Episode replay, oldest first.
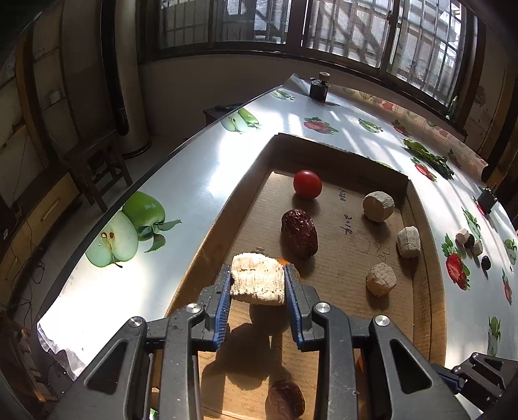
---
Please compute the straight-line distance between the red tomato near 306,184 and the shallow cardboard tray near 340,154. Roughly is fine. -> About 82mm, straight-line.
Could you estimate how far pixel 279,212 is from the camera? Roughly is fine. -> About 203mm from the camera.
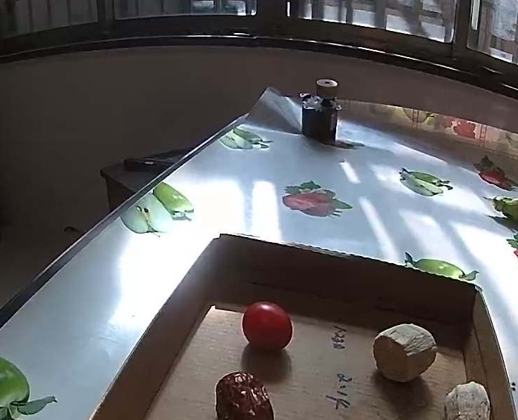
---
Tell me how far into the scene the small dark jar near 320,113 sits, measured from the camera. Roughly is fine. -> That's 680mm.
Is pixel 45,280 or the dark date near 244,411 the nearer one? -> The dark date near 244,411, it seems.
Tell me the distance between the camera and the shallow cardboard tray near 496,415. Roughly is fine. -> Estimated at 200mm.
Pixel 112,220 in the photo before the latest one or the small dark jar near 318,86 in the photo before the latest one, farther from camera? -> My answer is the small dark jar near 318,86 in the photo before the latest one.
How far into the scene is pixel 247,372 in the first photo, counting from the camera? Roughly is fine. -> Close to 106mm.
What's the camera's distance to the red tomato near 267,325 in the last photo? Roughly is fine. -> Close to 254mm.
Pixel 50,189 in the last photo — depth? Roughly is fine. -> It's about 1727mm away.
